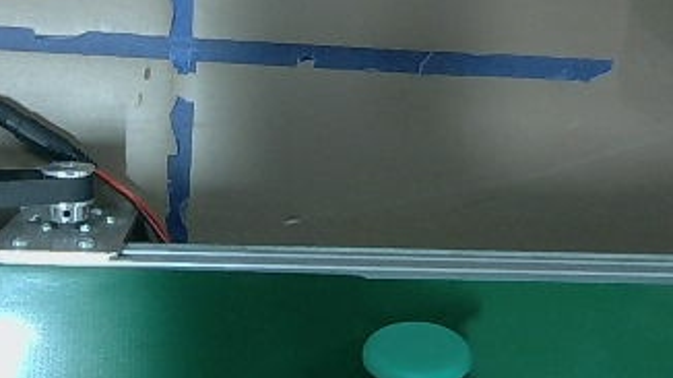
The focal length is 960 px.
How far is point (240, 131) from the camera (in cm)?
41.6
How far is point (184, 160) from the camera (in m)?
0.417
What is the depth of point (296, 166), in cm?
42.0
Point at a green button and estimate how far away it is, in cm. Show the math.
Location: (407, 356)
Endpoints: (362, 356), (469, 356)
Size in the image = 469 - 362 = 107 px
Physical size: about 3.8 cm
Depth = focal length * physical size / size in the image = 960 * 3.8 / 107 = 34.1 cm
